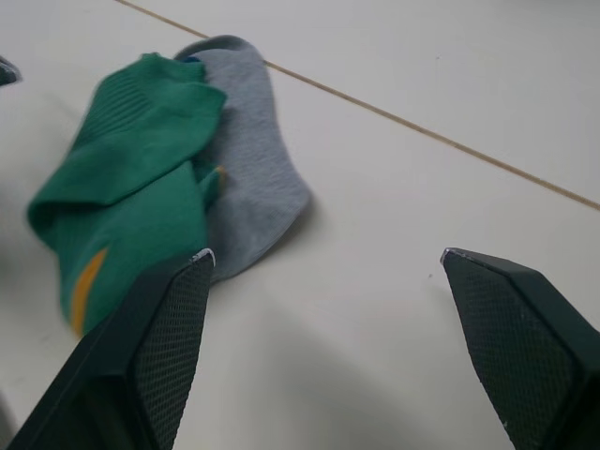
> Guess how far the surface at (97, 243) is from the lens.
15.4 centimetres
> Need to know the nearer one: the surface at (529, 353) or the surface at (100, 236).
the surface at (529, 353)
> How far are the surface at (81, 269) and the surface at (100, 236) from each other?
1.6 centimetres
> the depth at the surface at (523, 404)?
6.8 centimetres
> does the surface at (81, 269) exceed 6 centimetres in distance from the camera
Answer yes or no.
yes
